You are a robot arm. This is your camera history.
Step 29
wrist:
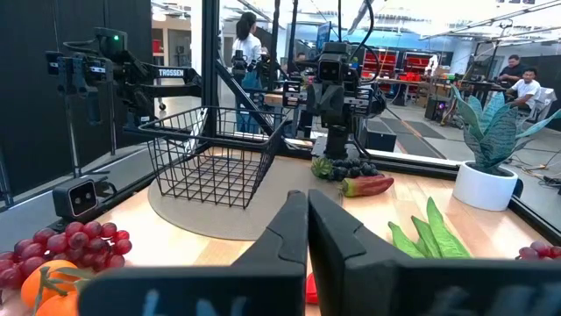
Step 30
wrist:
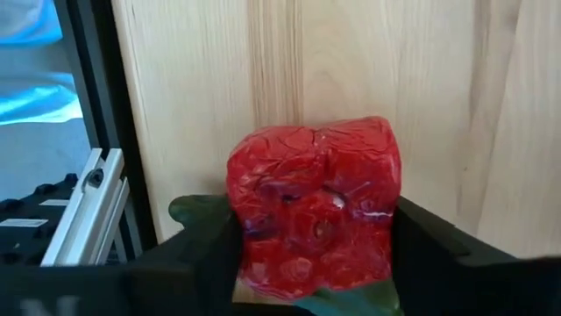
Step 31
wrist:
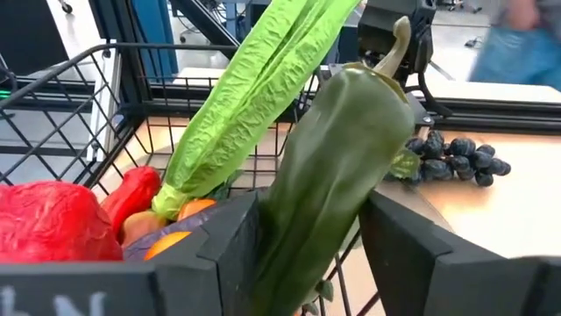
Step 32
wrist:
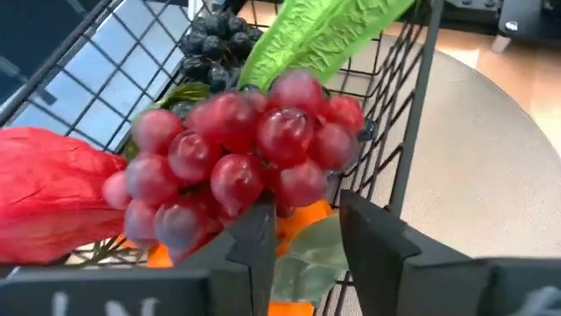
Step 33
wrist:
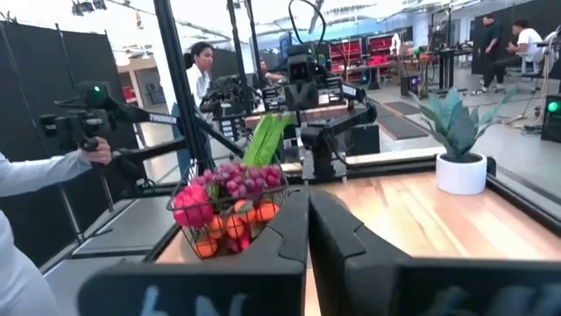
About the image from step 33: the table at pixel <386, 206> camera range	0.610 metres
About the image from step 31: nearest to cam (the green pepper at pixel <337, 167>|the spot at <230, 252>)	the spot at <230, 252>
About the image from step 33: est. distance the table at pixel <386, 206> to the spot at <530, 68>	4.713 metres
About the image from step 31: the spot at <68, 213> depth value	0.107 metres
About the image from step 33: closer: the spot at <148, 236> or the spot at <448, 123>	the spot at <448, 123>
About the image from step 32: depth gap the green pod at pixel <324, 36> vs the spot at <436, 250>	0.127 metres
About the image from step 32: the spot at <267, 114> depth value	0.096 metres
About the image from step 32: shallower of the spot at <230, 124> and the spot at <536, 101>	the spot at <230, 124>
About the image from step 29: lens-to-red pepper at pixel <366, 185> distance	0.568 metres
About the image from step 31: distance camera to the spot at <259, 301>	0.102 metres
